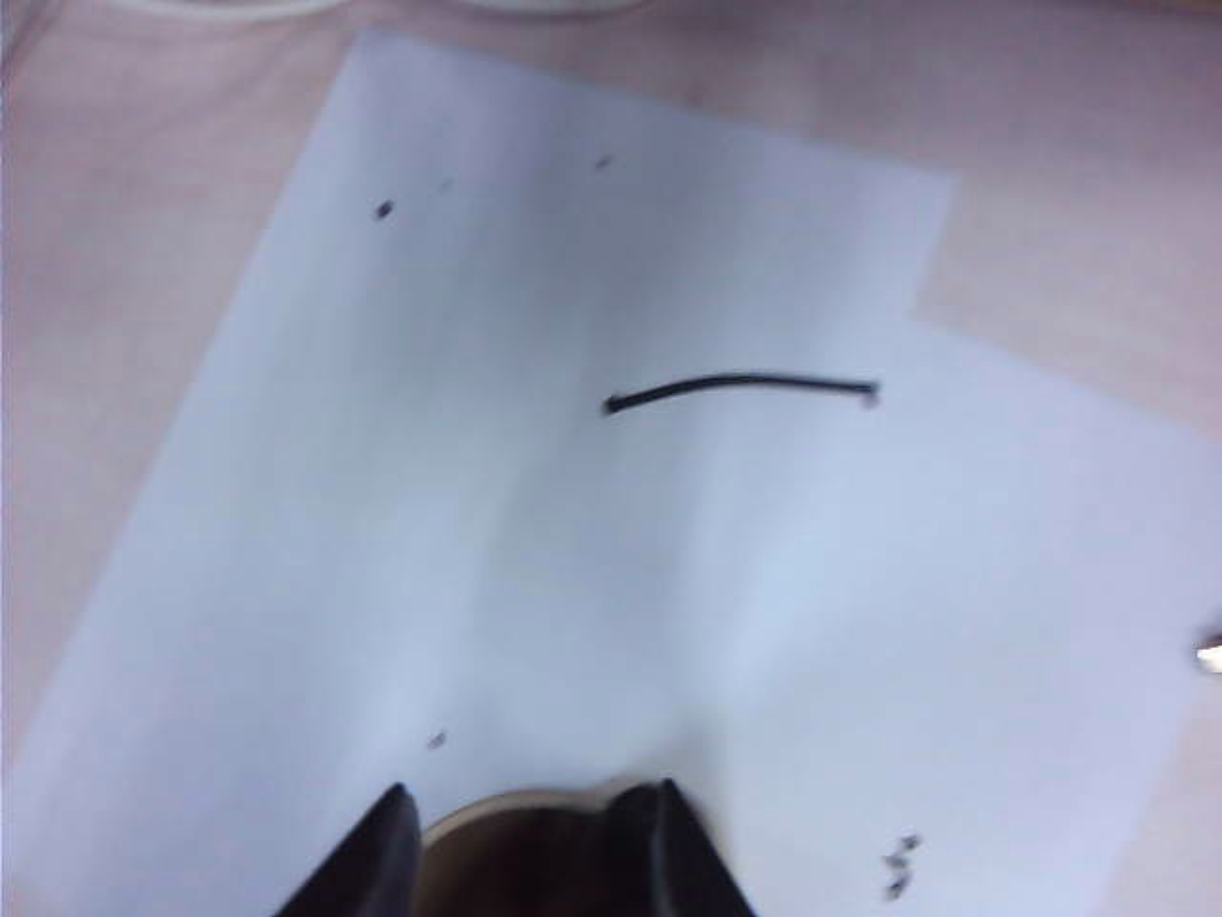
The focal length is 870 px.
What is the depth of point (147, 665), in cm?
27.4
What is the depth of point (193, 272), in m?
0.301
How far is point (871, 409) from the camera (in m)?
0.248
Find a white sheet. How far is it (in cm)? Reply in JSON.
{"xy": [573, 535], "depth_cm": 25.7}
